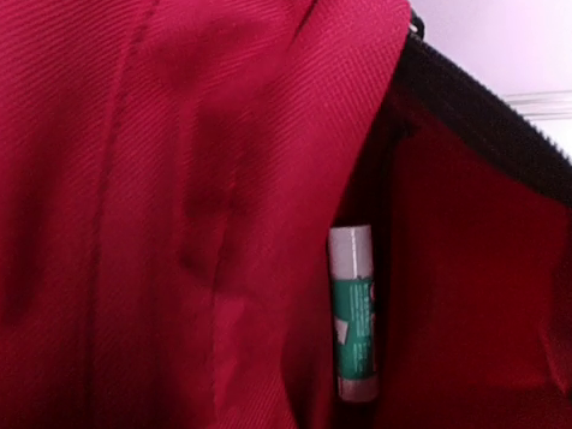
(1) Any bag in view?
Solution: yes
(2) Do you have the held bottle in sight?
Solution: no
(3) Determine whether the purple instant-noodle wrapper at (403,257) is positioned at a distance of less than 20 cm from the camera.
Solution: no purple instant-noodle wrapper in view
